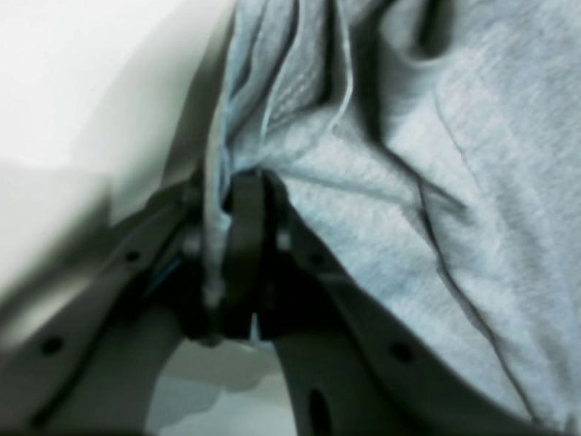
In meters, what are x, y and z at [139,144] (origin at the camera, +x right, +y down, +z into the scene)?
(-0.051, -0.025, 0.127)

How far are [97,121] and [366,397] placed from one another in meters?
0.108

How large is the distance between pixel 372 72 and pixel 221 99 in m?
0.055

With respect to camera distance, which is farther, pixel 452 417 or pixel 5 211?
pixel 5 211

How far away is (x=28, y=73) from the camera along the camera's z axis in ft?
0.342

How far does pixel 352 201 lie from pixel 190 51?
0.080 metres

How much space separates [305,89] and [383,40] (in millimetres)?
33

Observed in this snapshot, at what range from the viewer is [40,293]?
0.128m

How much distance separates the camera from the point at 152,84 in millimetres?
122

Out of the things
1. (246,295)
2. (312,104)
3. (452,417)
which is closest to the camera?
(452,417)

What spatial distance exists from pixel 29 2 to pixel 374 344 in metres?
0.121

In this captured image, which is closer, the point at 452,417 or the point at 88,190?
the point at 452,417

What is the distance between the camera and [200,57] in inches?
4.93

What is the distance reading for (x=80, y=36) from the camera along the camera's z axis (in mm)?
108

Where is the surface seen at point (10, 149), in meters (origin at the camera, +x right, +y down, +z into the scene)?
(-0.085, -0.021, 0.109)

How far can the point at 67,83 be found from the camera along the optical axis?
110mm

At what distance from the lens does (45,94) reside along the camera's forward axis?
108 mm

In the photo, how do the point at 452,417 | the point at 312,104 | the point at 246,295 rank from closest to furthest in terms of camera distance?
1. the point at 452,417
2. the point at 246,295
3. the point at 312,104

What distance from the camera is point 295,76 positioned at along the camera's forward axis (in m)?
0.129

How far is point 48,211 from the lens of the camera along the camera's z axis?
4.74 inches

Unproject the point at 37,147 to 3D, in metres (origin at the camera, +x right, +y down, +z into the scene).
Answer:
(-0.078, -0.022, 0.112)

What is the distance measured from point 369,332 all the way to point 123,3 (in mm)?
111
